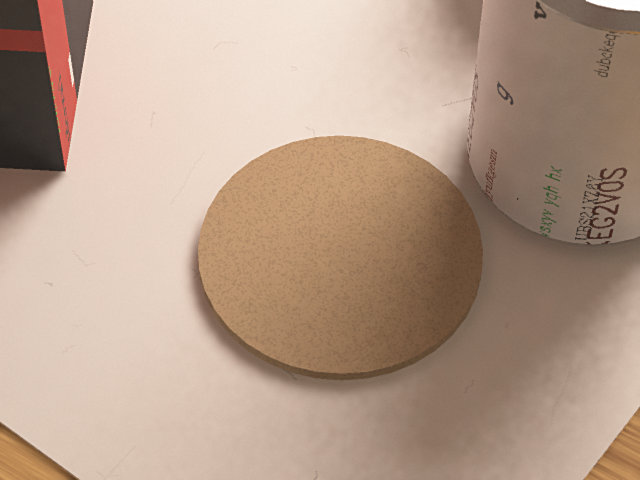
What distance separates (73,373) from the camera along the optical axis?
591 millimetres

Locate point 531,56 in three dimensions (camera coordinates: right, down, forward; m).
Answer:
(0.058, -0.051, 0.553)

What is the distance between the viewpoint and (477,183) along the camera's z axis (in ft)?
2.068

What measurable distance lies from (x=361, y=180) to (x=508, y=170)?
0.050 metres

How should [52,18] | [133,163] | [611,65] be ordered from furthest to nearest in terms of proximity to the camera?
[133,163]
[52,18]
[611,65]

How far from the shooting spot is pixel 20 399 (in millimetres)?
585

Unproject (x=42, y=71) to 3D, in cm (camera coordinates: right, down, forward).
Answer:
(-8.2, -5.0, 58.8)

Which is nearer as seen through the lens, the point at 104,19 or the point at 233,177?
the point at 233,177

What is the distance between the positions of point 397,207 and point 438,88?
0.171 ft

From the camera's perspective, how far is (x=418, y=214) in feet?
2.029

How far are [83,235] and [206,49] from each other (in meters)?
0.082

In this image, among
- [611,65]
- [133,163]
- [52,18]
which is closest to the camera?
[611,65]

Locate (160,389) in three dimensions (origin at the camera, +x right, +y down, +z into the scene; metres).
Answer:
(-0.047, 0.044, 0.588)

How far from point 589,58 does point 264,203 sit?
0.126 meters

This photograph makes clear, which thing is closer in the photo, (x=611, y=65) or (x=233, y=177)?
(x=611, y=65)

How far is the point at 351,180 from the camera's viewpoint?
2.052ft

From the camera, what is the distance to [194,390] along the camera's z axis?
58.8 centimetres

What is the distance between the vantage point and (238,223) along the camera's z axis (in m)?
0.616

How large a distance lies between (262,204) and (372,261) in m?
0.040

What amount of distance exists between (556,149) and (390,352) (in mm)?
77

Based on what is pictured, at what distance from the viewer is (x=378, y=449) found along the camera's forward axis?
577mm

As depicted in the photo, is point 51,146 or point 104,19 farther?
point 104,19

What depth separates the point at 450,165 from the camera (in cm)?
63.4
